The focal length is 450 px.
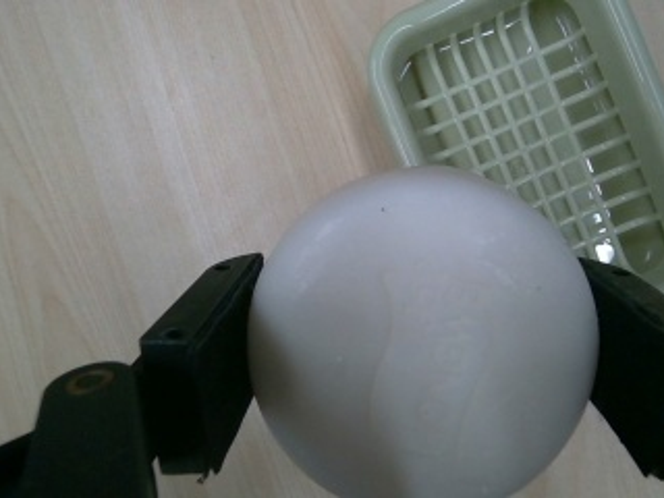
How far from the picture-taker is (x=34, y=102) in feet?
0.652

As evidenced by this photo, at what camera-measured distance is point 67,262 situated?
201 millimetres

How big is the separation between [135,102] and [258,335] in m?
0.151

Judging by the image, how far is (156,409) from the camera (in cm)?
6.9

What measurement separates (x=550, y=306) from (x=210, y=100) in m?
0.161

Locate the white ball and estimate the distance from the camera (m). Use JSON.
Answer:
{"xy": [424, 337], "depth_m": 0.071}

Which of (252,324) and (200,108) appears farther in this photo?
(200,108)

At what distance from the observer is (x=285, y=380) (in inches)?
3.12

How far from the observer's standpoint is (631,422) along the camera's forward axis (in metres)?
0.071

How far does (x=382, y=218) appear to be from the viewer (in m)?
0.074

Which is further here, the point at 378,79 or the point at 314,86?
the point at 314,86

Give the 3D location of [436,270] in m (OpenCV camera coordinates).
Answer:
(0.017, 0.004, 0.072)

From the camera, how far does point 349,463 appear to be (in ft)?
0.251

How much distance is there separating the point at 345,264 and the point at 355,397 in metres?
0.022

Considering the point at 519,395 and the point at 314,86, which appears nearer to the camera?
the point at 519,395

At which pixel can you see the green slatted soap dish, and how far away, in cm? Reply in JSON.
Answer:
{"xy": [550, 129], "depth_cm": 15.6}

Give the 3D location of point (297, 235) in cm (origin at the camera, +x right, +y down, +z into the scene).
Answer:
(-0.6, -0.2, 7.9)

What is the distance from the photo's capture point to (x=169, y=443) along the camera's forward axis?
7.1 cm
